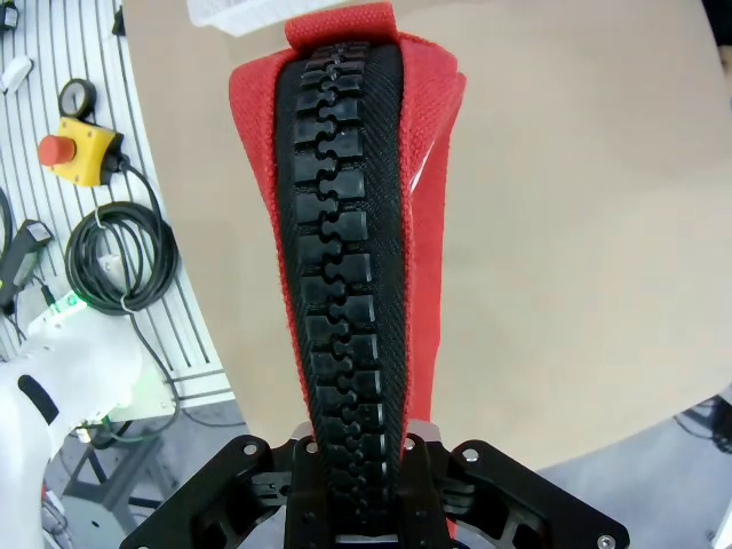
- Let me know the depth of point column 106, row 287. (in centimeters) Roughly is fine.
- About 47 centimeters from the camera.
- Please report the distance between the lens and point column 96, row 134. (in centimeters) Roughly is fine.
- About 40 centimeters from the camera.
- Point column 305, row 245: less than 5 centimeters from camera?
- No
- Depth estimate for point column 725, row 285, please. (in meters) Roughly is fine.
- Around 0.35 meters.
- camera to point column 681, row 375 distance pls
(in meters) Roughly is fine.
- It's roughly 0.38 meters from the lens.
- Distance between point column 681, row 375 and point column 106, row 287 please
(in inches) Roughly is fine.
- The distance is about 28 inches.
